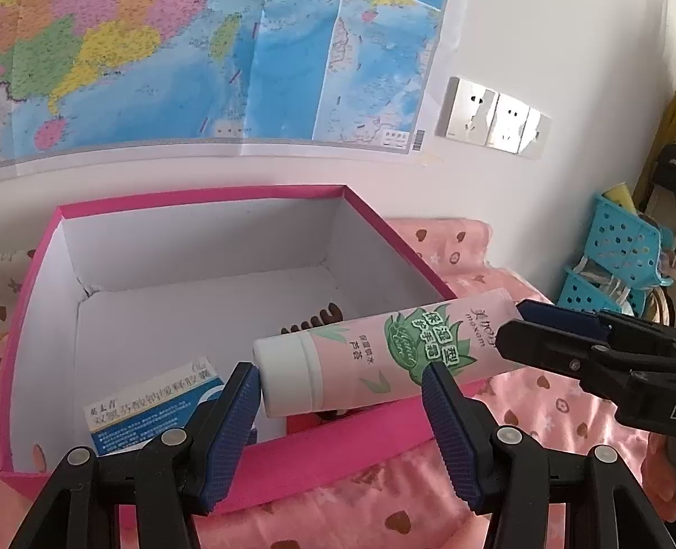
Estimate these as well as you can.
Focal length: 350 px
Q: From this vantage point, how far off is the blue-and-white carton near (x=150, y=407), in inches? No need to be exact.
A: 8
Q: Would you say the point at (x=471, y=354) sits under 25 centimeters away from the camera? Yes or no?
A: Yes.
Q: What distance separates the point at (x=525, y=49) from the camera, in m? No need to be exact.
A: 0.38
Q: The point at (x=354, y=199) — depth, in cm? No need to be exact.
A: 34
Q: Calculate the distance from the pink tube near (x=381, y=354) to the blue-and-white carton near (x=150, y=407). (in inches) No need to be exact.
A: 7
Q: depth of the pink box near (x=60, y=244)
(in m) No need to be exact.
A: 0.23
